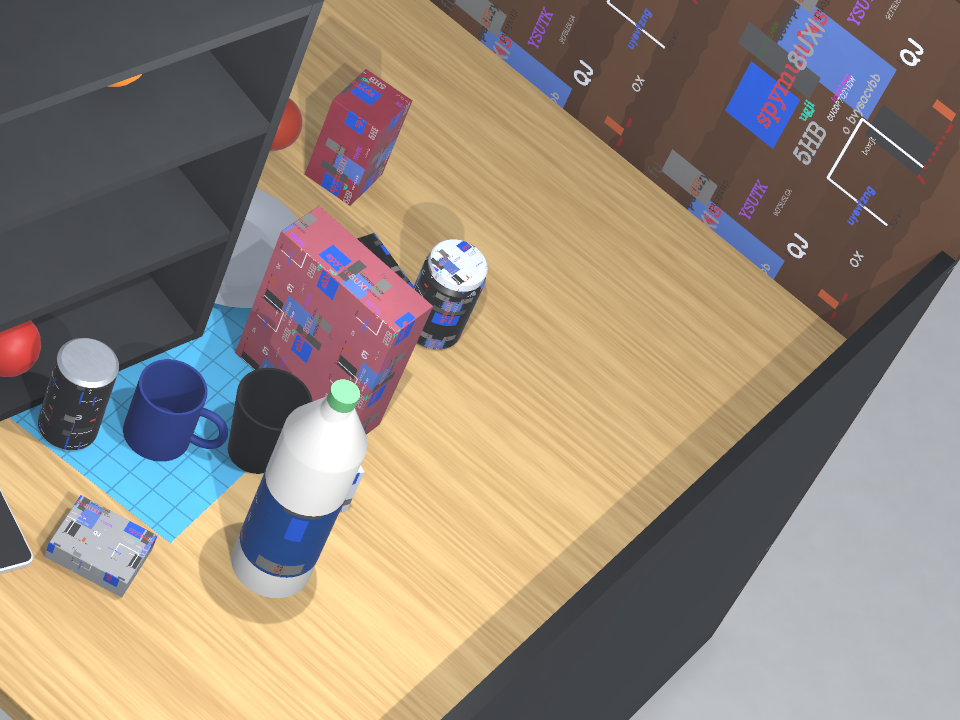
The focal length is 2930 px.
The mug at (169, 412) sits 3.13 meters from the camera.
The straight-line distance between pixel (324, 25) and pixel (77, 358) is 0.76 meters.
Looking through the camera, the can at (78, 394) is about 3.08 meters away.
From the viewpoint of this photo, the box at (358, 137) is 3.43 meters away.
The estimated depth of the cup at (262, 415) from the camera is 3.24 meters.
The segment joining the cup at (262, 415) and the can at (78, 394) has a length of 0.24 meters.
From where the picture was taken, pixel (77, 358) is about 3.09 meters away.
